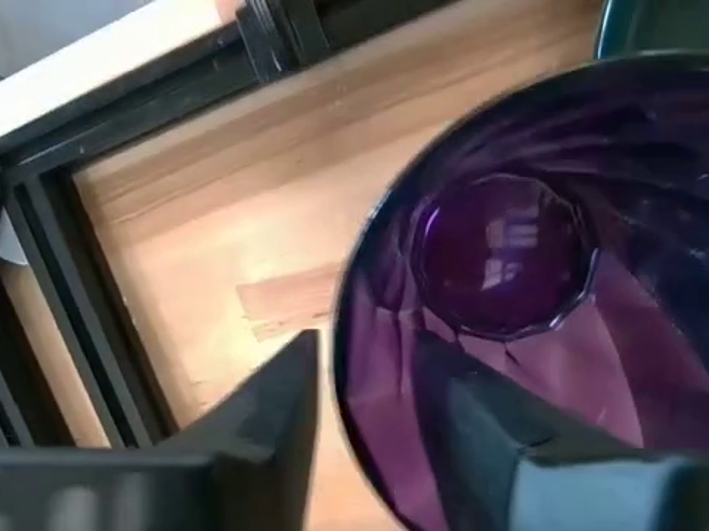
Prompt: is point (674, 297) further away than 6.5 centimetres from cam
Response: yes

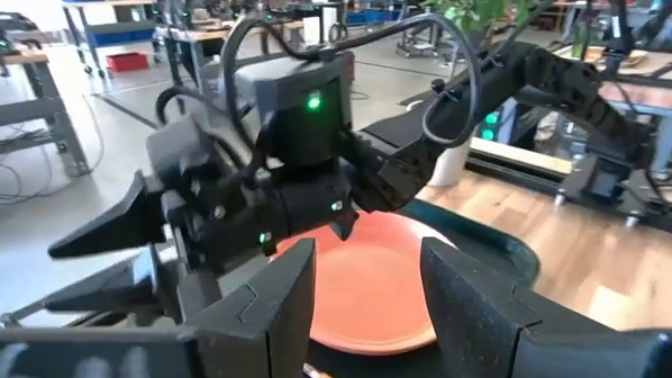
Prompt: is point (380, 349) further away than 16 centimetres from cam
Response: yes

